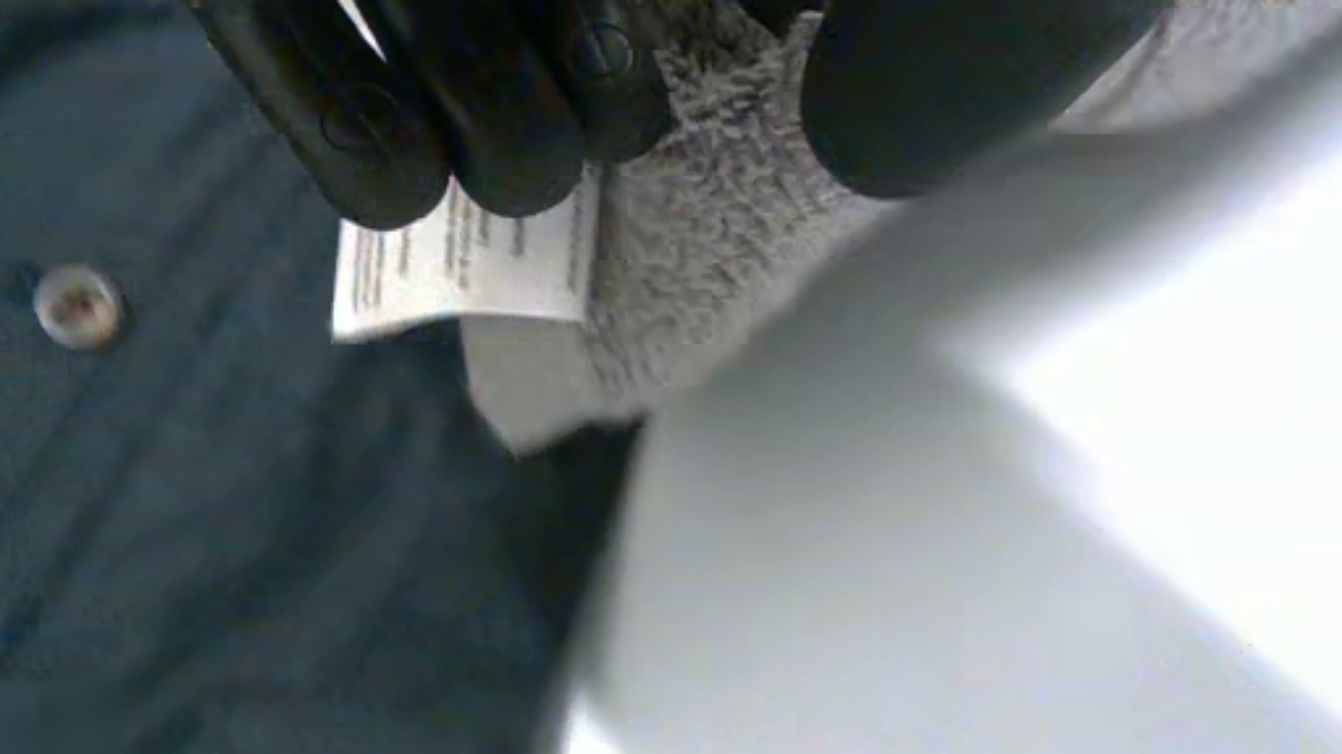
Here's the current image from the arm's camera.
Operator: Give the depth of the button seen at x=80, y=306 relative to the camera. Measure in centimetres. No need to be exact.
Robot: 20 centimetres
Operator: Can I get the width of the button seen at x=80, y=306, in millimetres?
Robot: 16 millimetres
